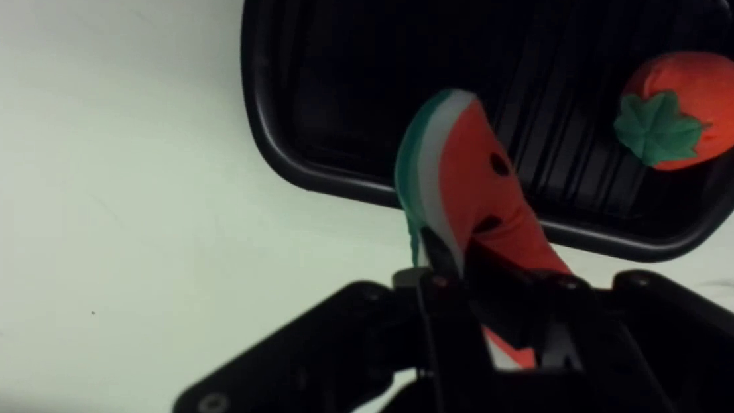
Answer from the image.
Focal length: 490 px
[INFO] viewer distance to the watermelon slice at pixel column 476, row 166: 17 centimetres
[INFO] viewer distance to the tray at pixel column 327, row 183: 23 centimetres
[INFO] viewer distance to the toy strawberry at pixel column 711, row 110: 21 centimetres
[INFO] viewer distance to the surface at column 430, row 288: 12 centimetres
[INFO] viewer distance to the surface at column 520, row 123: 26 centimetres
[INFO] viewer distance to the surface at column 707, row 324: 11 centimetres
